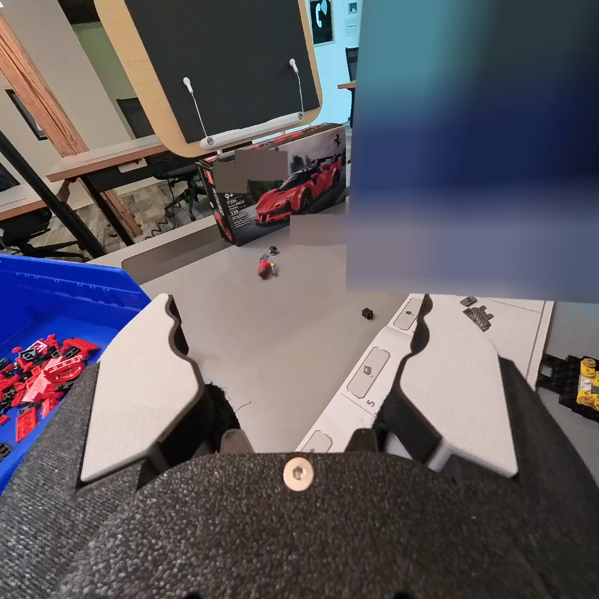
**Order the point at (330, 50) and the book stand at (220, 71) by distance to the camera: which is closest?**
the book stand at (220, 71)

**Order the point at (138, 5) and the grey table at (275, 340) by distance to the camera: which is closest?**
the grey table at (275, 340)

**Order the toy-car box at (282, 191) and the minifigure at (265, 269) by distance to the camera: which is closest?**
the minifigure

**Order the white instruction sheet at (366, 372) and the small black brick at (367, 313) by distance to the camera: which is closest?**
the white instruction sheet

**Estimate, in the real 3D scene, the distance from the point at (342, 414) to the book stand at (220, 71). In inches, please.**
22.1 inches

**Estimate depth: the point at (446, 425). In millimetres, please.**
62 millimetres

